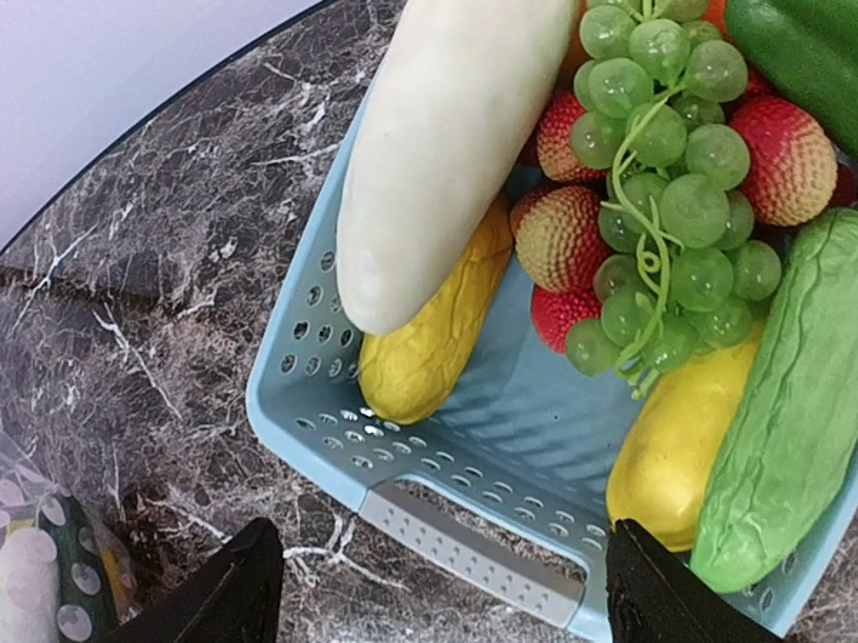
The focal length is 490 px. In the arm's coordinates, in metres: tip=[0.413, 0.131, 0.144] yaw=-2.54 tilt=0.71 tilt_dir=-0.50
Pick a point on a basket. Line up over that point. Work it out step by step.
Basket: at (521, 446)
Going straight down, the gripper lands at: (549, 461)
Error right in the picture ≈ -0.013 m
Error up in the picture ≈ 0.007 m
Picture right, in the arm's axes = (cos(yaw), sin(yaw)) = (cos(-2.54), sin(-2.54)) = (-0.824, -0.566)
Picture up, in the arm's axes = (-sin(yaw), cos(yaw)) = (0.566, -0.824)
Move = error right · picture right + error up · picture up = -0.013 · (-0.824, -0.566) + 0.007 · (0.566, -0.824) = (0.015, 0.002) m
Goal = tip + move = (0.413, 0.131) + (0.015, 0.002) = (0.428, 0.133) m
Distance to move = √(0.015² + 0.002²) = 0.015 m
Lined up already (within 0.02 m)? 0.015 < 0.02, so yes
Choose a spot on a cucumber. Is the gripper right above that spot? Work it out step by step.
Cucumber: at (781, 463)
Going straight down, the gripper lands at: (549, 461)
Error right in the picture ≈ 0.080 m
Error up in the picture ≈ 0.009 m
Picture right, in the arm's axes = (cos(yaw), sin(yaw)) = (cos(-2.54), sin(-2.54)) = (-0.824, -0.566)
Picture up, in the arm's axes = (-sin(yaw), cos(yaw)) = (0.566, -0.824)
Move = error right · picture right + error up · picture up = 0.080 · (-0.824, -0.566) + 0.009 · (0.566, -0.824) = (-0.061, -0.053) m
Goal = tip + move = (0.413, 0.131) + (-0.061, -0.053) = (0.352, 0.078) m
Distance to move = √((-0.061)² + (-0.053)²) = 0.081 m
Lined up (within 0.02 m)? 0.081 ≥ 0.02, so no
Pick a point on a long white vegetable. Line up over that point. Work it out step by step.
Long white vegetable: at (464, 82)
Going straight down, the gripper lands at: (549, 461)
Error right in the picture ≈ -0.002 m
Error up in the picture ≈ 0.124 m
Picture right, in the arm's axes = (cos(yaw), sin(yaw)) = (cos(-2.54), sin(-2.54)) = (-0.824, -0.566)
Picture up, in the arm's axes = (-sin(yaw), cos(yaw)) = (0.566, -0.824)
Move = error right · picture right + error up · picture up = -0.002 · (-0.824, -0.566) + 0.124 · (0.566, -0.824) = (0.072, -0.101) m
Goal = tip + move = (0.413, 0.131) + (0.072, -0.101) = (0.485, 0.030) m
Distance to move = √(0.072² + (-0.101)²) = 0.124 m
Lined up already (within 0.02 m)? 0.124 ≥ 0.02, so no
